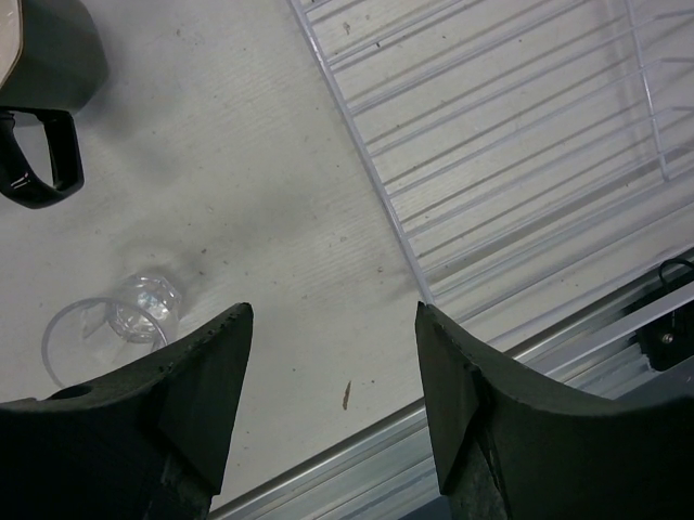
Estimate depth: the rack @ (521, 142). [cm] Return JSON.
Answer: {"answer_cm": 30.1}
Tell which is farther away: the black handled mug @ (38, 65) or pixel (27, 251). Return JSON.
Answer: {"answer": "pixel (27, 251)"}
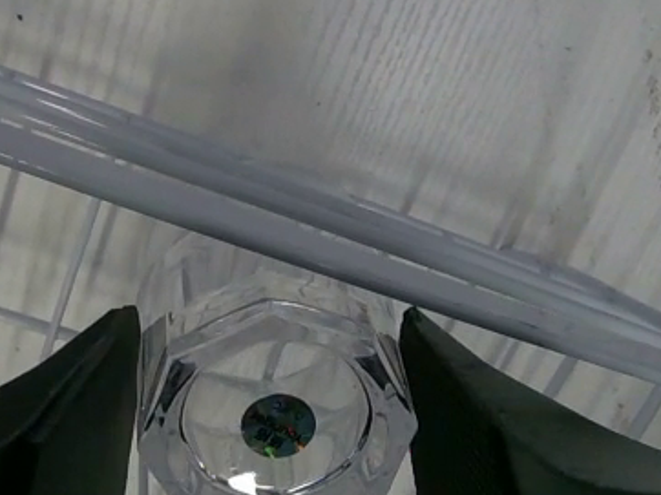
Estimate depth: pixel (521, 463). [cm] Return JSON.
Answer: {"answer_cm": 7.9}
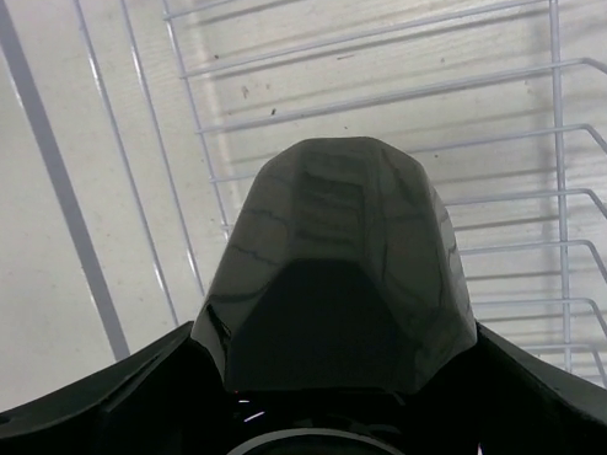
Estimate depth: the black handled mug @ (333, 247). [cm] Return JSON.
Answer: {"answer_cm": 11.5}
